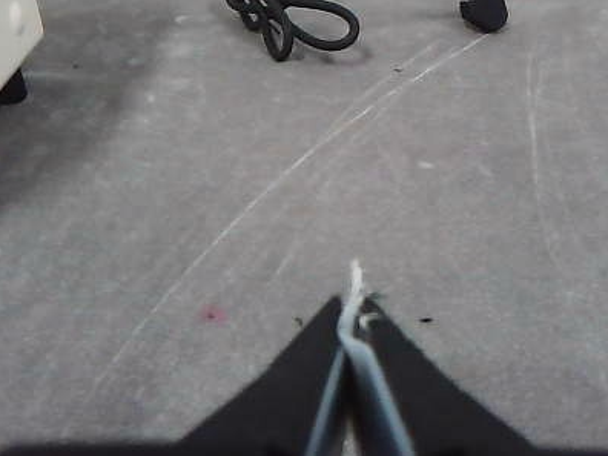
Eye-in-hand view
> Quick one: the spot at x=95, y=171 nearer the lens than the spot at x=343, y=37? True or false?
True
> Depth of the spot at x=522, y=91 from the viewer, in centimeters? No need to be exact.
44
> Which sits further from the lens, the spot at x=436, y=0 or the spot at x=13, y=209?
spot at x=436, y=0
> how far is it the spot at x=343, y=37 to the spot at x=166, y=145
In centimeters, please. No need to be exact.
19
> Can you measure the spot at x=95, y=171 to the spot at x=522, y=91, in centimeters? No need to be exact.
27
> Tell me if the spot at x=217, y=102 is nearer to the camera than 70 centimeters. True or false?
True
> Now find how far the spot at x=13, y=209 is from the spot at x=436, y=0. In centimeters, please. No need to be exact.
39
